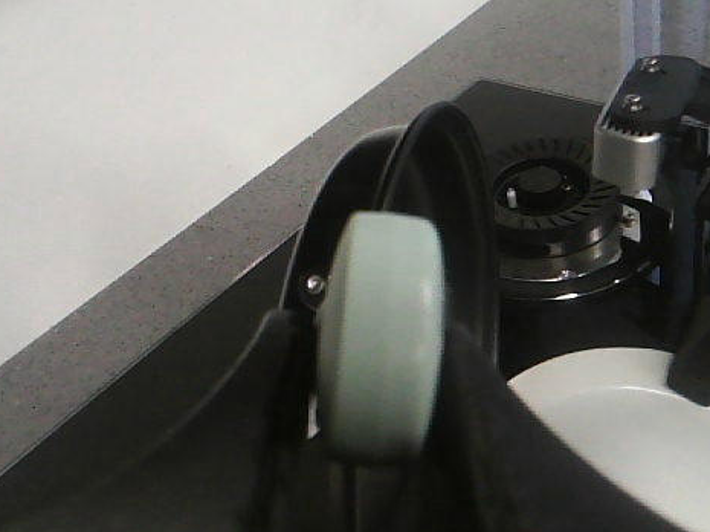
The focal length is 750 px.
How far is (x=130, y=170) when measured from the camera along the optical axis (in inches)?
23.54

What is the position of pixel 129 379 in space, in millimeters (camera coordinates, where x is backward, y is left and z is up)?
(-548, 160, -80)

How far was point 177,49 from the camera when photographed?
588 mm

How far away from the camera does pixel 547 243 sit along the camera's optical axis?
1.638 feet

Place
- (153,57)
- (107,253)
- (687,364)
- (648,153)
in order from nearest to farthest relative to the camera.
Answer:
1. (648,153)
2. (687,364)
3. (153,57)
4. (107,253)

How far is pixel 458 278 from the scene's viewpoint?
294mm

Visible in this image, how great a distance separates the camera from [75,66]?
535 millimetres

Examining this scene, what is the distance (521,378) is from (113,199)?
37.6cm

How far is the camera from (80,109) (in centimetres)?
54.9

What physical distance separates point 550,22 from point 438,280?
774 mm

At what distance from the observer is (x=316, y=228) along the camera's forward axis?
181mm

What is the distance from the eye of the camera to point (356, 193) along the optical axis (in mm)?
184

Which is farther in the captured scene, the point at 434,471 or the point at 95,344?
the point at 95,344

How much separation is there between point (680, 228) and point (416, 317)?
33.7 centimetres

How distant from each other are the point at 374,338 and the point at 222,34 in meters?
0.56

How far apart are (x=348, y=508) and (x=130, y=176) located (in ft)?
1.64

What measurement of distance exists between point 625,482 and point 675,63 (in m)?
0.19

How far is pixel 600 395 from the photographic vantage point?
0.35m

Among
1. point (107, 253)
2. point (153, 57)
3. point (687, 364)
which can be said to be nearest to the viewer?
point (687, 364)

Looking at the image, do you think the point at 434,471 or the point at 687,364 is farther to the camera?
the point at 687,364

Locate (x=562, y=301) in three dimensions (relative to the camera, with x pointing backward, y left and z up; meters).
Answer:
(-0.489, -0.135, -0.023)

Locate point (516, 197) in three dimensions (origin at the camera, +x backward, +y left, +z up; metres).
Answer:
(-0.538, -0.117, 0.049)

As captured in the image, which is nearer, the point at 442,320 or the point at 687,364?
the point at 442,320
